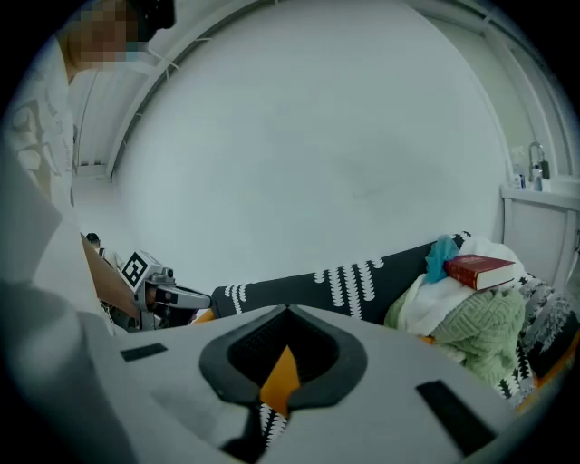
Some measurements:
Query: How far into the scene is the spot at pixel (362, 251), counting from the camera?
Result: 573 millimeters
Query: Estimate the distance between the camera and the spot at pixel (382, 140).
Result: 452 millimeters
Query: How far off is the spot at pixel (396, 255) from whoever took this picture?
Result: 517 millimeters
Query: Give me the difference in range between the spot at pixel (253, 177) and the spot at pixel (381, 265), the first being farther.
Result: 123 millimeters
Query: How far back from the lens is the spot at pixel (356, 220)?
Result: 559 millimeters
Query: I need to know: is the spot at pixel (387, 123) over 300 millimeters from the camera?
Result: yes
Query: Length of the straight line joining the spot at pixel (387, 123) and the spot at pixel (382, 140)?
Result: 87 millimeters
